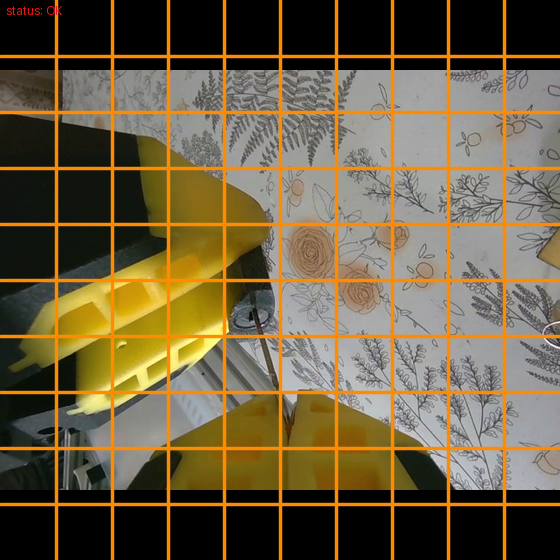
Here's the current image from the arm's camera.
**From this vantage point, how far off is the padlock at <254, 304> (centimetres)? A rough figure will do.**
Roughly 10 centimetres.

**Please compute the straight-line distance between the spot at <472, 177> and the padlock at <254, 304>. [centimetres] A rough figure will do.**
Roughly 12 centimetres.

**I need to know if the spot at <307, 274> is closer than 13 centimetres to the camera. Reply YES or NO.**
NO.

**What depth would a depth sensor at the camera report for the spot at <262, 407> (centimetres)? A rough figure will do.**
Roughly 8 centimetres.

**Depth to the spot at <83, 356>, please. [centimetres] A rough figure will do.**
Roughly 10 centimetres.

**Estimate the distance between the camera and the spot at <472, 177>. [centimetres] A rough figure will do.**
Roughly 15 centimetres.

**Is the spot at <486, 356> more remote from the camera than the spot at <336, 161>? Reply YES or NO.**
NO.

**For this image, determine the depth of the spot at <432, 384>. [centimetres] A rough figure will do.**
Roughly 18 centimetres.

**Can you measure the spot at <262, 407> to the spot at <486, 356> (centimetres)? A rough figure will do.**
Roughly 13 centimetres.

